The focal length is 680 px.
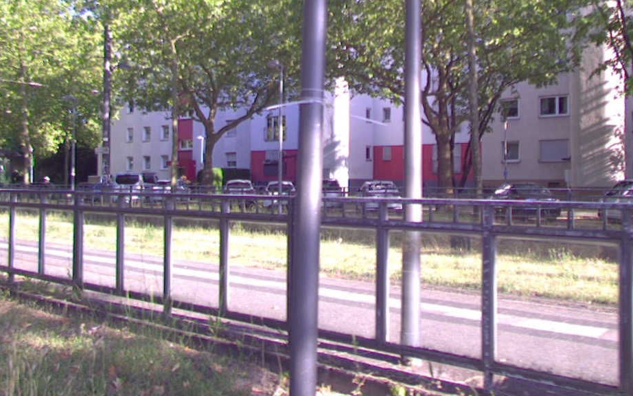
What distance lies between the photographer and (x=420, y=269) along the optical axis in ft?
33.9

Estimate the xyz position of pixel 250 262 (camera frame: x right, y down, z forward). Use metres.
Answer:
(-1.09, 1.04, 11.53)

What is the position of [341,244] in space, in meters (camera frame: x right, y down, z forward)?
(0.56, 0.97, 15.00)

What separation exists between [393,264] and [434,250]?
3.02m

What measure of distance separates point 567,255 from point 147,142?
6082 cm

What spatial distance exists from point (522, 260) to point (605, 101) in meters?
28.0

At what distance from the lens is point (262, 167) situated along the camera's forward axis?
57.3 meters

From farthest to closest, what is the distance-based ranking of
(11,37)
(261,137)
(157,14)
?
(261,137) > (11,37) > (157,14)

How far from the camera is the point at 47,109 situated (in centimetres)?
4576

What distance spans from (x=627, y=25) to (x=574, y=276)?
23353mm

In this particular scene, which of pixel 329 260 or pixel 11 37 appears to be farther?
pixel 11 37

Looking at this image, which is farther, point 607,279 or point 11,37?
point 11,37

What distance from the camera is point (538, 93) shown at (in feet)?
140

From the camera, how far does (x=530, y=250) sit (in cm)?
1237

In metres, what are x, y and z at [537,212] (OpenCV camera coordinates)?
(4.83, 0.31, 14.76)

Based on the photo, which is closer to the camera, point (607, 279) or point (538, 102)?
point (607, 279)

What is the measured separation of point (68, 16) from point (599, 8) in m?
27.6

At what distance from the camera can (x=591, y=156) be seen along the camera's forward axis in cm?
3689

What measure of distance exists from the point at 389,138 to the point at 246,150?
14.2m

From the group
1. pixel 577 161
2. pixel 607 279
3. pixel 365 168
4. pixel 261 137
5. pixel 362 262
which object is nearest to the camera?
pixel 607 279

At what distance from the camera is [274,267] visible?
10.9m

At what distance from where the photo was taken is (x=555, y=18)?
1913 cm

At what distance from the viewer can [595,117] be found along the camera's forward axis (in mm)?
36675
